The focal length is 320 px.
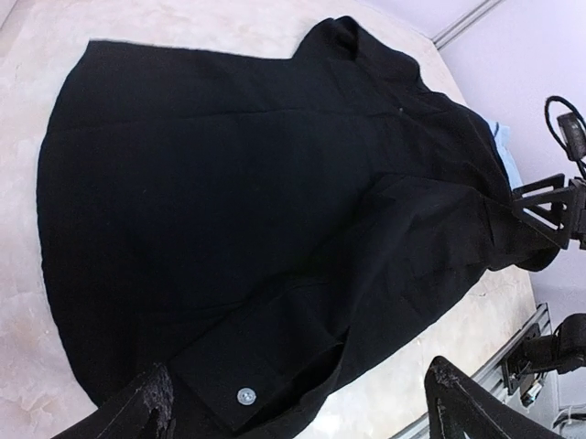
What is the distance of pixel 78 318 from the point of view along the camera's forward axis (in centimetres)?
17.1

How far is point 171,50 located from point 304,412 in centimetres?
34.2

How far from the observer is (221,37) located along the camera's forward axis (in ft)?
1.066

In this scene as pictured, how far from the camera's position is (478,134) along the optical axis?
43.5 centimetres

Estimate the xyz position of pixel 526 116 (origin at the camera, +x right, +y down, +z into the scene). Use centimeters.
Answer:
(54.5, -24.3, 59.4)

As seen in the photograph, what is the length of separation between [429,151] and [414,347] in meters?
0.263

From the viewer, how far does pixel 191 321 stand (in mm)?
205

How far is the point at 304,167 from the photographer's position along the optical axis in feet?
1.004

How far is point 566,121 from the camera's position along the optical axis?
256 millimetres

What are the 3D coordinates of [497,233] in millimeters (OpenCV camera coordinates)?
(273, 18, 375)

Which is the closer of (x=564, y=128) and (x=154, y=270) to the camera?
(x=154, y=270)

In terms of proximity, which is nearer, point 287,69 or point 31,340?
point 31,340

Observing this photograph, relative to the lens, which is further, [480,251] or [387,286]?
[480,251]

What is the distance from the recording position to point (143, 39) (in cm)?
27.1

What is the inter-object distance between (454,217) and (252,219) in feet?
0.853

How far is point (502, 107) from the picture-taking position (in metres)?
0.645

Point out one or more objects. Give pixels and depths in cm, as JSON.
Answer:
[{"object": "white button", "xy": [244, 396], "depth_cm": 18.9}]

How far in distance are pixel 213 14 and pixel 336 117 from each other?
20.1 centimetres
